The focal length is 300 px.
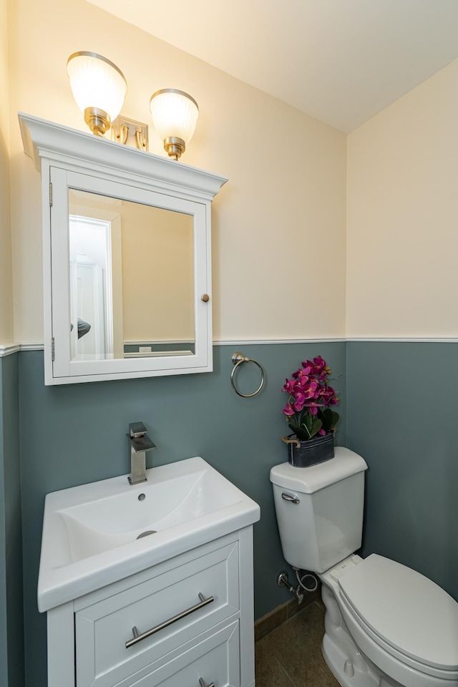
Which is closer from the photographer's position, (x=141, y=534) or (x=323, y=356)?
(x=141, y=534)

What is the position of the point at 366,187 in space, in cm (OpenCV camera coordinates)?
(72, -82, 158)

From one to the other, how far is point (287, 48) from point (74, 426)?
1.61 m

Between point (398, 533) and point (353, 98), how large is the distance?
2.07m

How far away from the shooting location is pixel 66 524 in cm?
82

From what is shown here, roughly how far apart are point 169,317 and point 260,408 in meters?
0.59

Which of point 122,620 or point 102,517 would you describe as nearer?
point 122,620

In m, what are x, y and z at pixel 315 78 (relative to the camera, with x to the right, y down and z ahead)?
(0.38, -1.16, 1.31)

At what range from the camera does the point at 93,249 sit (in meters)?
0.96

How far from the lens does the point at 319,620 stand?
1.45 meters

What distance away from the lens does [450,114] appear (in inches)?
48.9

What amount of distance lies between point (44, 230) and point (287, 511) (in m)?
1.36

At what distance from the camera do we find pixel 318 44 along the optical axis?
1.16 m

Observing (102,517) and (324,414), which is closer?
(102,517)

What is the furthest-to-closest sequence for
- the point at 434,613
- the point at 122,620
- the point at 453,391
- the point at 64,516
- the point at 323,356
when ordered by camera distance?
the point at 323,356
the point at 453,391
the point at 434,613
the point at 64,516
the point at 122,620

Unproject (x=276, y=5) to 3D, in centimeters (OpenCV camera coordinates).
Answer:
(16, -114, 101)

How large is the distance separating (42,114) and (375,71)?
1329 millimetres

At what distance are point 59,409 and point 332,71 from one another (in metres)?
1.71

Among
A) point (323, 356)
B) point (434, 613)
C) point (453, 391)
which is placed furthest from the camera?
point (323, 356)

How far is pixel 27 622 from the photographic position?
2.94ft

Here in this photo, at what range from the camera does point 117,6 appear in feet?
3.31

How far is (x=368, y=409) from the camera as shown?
156 centimetres

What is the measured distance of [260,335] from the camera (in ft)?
4.49
